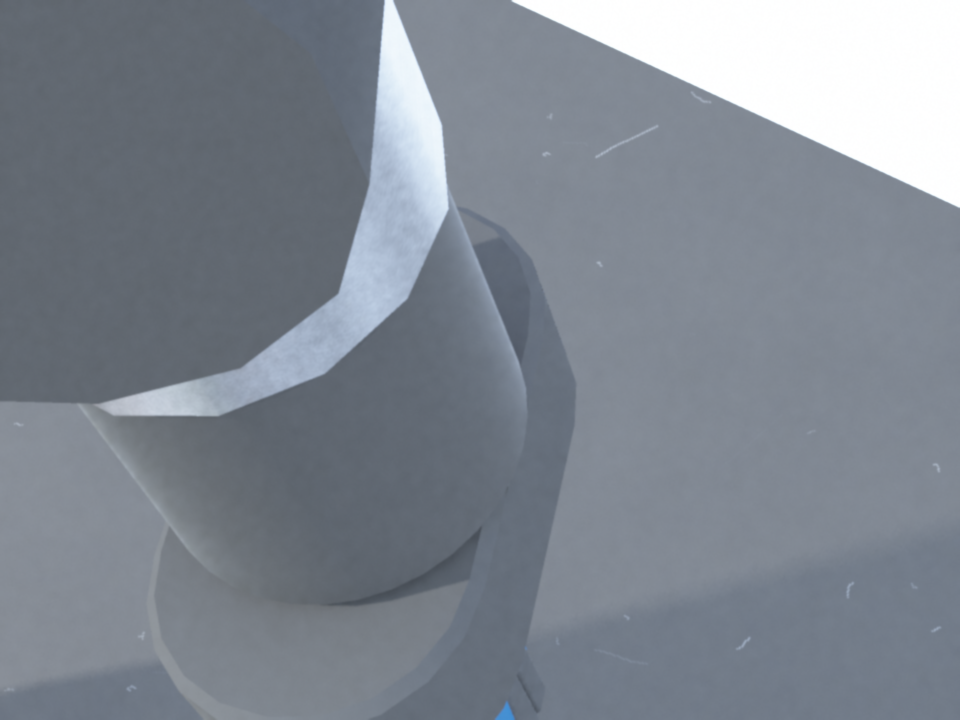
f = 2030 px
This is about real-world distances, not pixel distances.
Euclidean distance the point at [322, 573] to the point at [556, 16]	1704 millimeters.
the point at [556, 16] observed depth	1968 millimeters.
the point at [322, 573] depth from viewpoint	307 millimeters.
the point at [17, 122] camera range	194 millimeters.
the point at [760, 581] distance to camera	707 millimeters.
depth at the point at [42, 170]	200 millimeters.
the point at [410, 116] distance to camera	258 millimeters.
